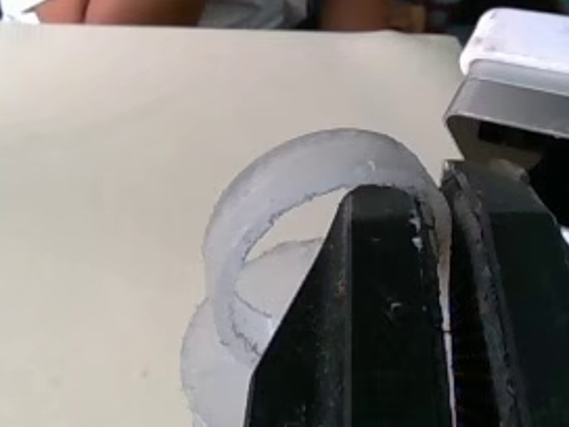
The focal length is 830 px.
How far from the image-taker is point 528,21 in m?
0.18

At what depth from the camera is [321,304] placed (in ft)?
0.25

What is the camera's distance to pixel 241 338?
0.350ft

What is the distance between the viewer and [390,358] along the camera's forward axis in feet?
0.22

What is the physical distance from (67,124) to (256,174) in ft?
1.45

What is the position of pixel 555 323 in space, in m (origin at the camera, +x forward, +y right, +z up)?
(0.068, 0.022, -0.009)

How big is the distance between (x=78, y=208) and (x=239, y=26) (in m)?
0.54

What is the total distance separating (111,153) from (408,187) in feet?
1.40

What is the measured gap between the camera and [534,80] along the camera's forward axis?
0.17 metres

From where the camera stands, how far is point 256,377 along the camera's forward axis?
0.228ft

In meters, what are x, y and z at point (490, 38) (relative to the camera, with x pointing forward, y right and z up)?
(0.181, 0.047, 0.040)

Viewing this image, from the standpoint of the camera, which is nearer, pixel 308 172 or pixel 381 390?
pixel 381 390

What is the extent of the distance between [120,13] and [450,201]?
725 millimetres

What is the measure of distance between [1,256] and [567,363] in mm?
395

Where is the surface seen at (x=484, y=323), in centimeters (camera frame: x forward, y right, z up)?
(7.0, 1.7, -0.9)

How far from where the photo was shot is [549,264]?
0.240 ft

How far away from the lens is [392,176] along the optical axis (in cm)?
9.6

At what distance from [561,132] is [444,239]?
8.2 cm

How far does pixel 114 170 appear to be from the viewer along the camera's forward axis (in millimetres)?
488
